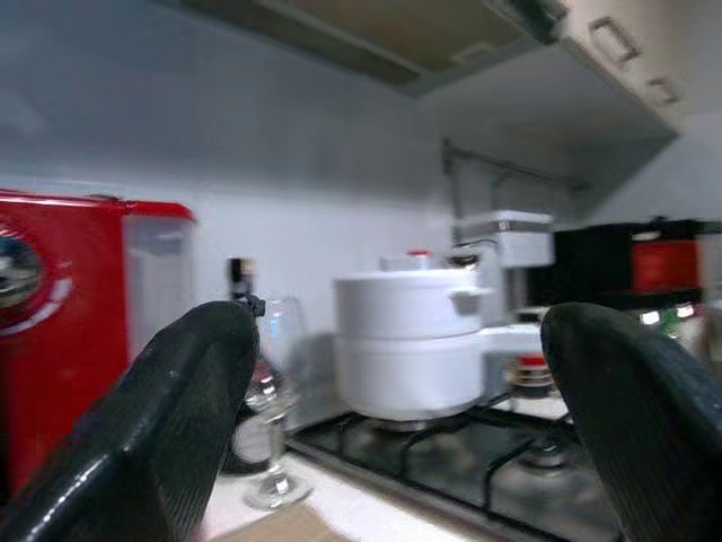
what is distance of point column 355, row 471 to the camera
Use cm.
48.7 cm
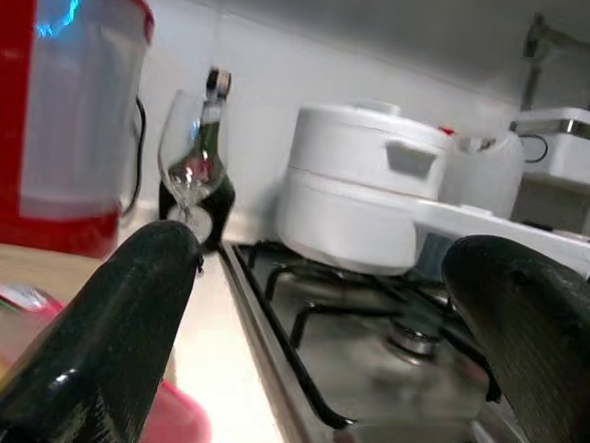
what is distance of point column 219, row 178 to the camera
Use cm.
48.0 cm
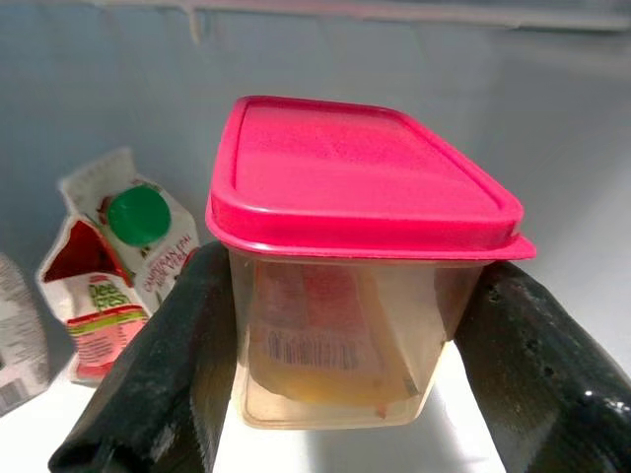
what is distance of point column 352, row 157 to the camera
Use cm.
9.8 cm
